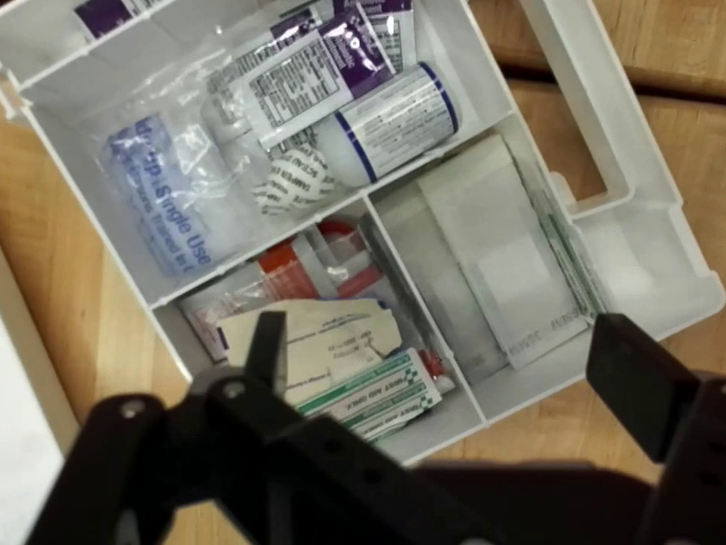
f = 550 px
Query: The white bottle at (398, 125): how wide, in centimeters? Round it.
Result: 3 cm
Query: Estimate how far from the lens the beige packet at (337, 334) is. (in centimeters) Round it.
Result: 22 cm
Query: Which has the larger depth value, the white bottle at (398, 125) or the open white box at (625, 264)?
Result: the open white box
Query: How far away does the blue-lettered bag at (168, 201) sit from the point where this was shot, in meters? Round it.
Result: 0.23 m
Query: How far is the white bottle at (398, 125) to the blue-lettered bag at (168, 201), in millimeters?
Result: 100 mm
